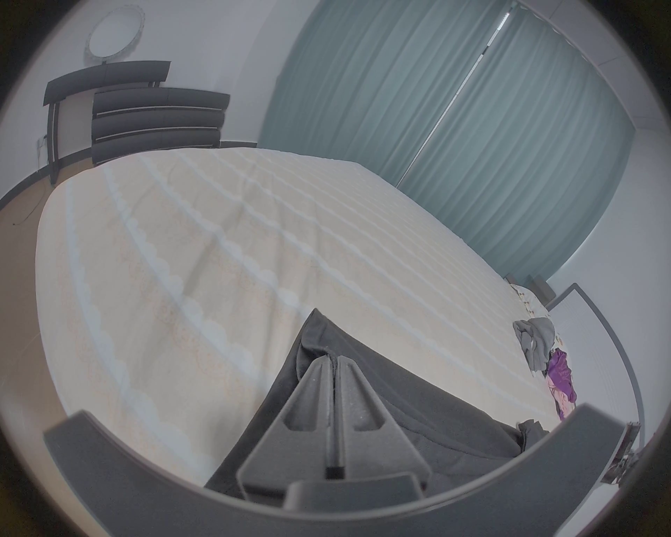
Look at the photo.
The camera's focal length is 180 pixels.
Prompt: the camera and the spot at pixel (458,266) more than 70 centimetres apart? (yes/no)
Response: no

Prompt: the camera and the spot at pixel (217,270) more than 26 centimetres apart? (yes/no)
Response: no

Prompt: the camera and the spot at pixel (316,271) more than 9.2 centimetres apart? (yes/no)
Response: yes

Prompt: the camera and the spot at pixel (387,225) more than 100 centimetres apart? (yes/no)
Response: no

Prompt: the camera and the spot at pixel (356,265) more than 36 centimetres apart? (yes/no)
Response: no

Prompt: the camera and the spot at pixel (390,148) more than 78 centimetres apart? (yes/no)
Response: yes

